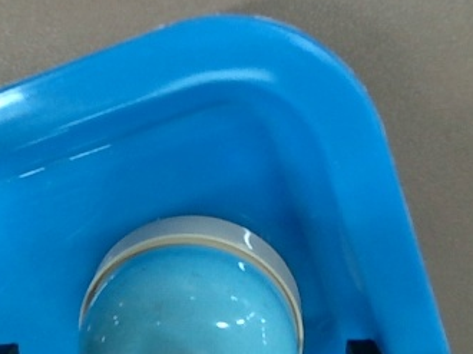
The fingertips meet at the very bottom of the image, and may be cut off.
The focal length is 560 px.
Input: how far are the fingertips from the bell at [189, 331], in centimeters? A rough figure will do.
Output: Estimated at 4 cm.
